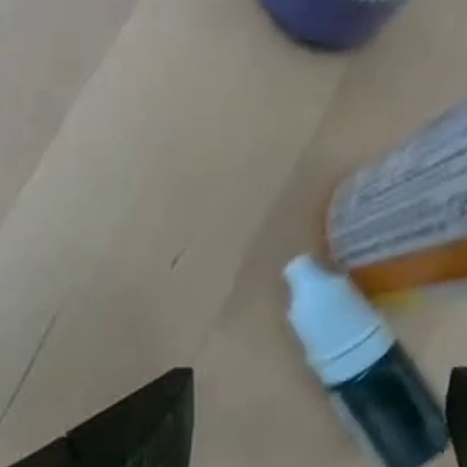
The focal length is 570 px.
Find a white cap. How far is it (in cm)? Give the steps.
Location: (339, 325)
Edge pixels: (286, 267), (366, 367)
Size in the image = sqrt((366 - 286)**2 + (367 - 267)**2) = 128 px
True size ~ 2.8 cm
Distance from the camera = focal length * true size / size in the image = 570 * 2.8 / 128 = 12.5 cm
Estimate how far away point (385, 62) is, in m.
0.14
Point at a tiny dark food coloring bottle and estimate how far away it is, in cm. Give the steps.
Location: (359, 359)
Edge pixels: (295, 260), (424, 463)
Size in the image = sqrt((424 - 295)**2 + (463 - 260)**2) = 241 px
True size ~ 5.0 cm
Distance from the camera = focal length * true size / size in the image = 570 * 5.0 / 241 = 11.8 cm
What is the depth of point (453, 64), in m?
0.15
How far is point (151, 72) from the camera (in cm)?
12.5
